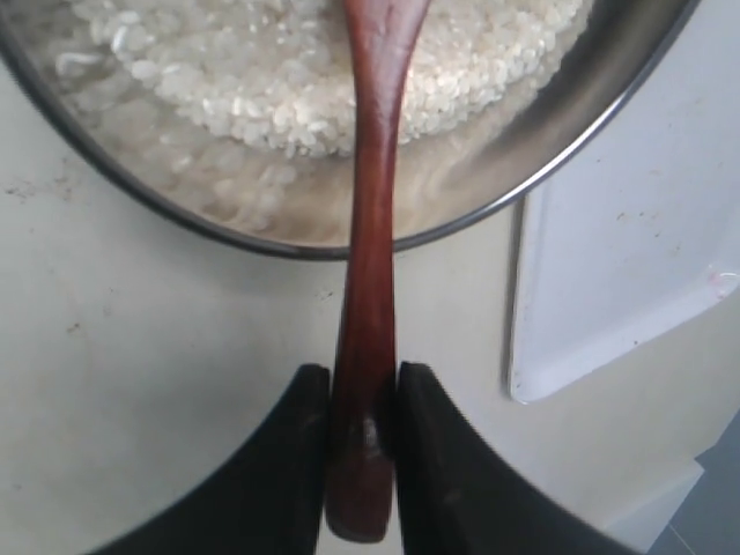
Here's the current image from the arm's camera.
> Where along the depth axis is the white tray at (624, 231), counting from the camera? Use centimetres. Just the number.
29.5
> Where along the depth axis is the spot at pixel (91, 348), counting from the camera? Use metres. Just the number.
0.190
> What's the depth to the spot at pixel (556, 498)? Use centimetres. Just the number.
54.1
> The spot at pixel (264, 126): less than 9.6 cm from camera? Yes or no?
no
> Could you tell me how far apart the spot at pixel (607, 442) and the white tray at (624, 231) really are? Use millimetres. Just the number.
285
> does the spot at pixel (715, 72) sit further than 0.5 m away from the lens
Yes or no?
no
